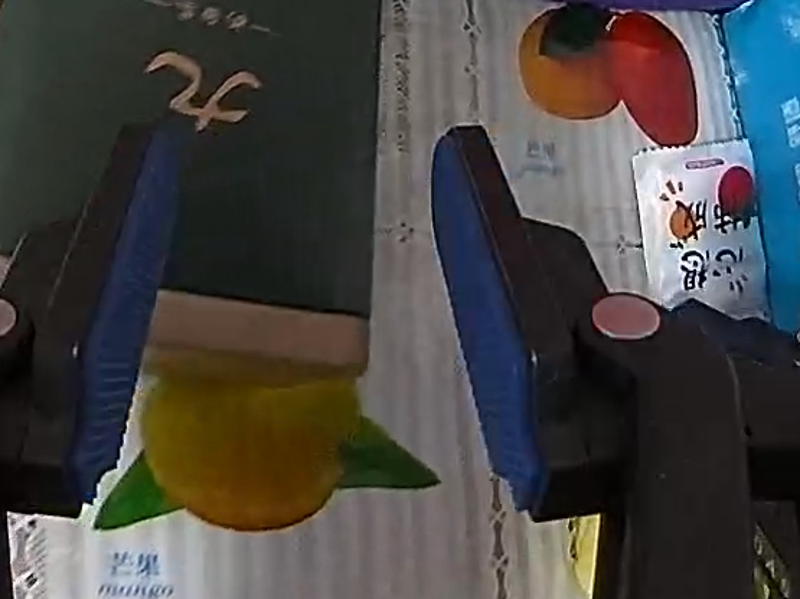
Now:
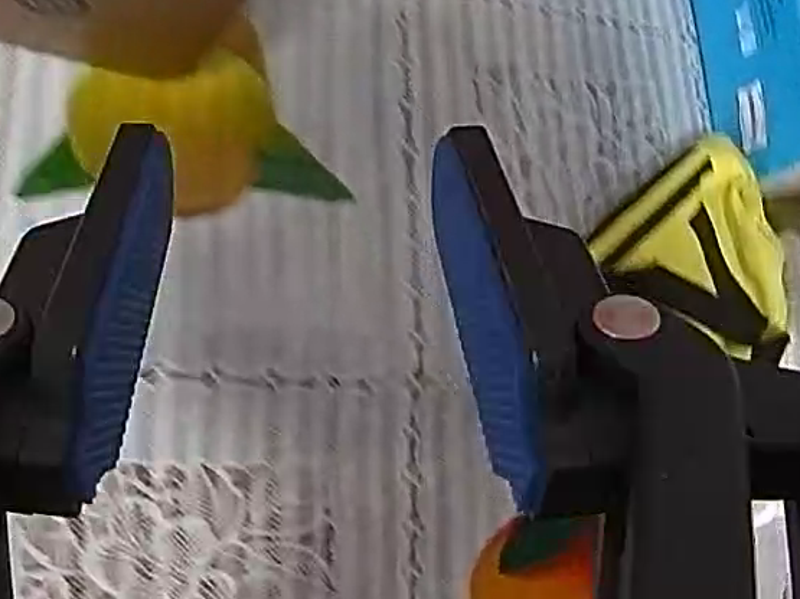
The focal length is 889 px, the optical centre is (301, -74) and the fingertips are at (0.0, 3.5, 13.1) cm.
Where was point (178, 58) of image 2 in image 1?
[273, 381]
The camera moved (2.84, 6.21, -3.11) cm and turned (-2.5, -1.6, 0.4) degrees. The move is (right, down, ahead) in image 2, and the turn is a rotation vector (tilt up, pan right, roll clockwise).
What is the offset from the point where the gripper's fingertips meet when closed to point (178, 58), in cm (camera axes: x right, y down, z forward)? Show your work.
Match in image 1: (273, 381)
Lens distortion: too large to triangulate
Estimated depth ≈ 21.7 cm
Right of the camera = (x - centre x) · depth / focal length = (178 - 301) · 21.7 / 889 = -3.0 cm
Down from the camera = (y - centre y) · depth / focal length = (58 - (-74)) · 21.7 / 889 = 3.2 cm
From the fingertips = (right, down, depth) - fingertips = (-3.0, 3.2, 21.7) - (0.0, 3.5, 13.1) = (-3.0, -0.3, 8.6) cm
Would the fingertips close on that exact spot? no
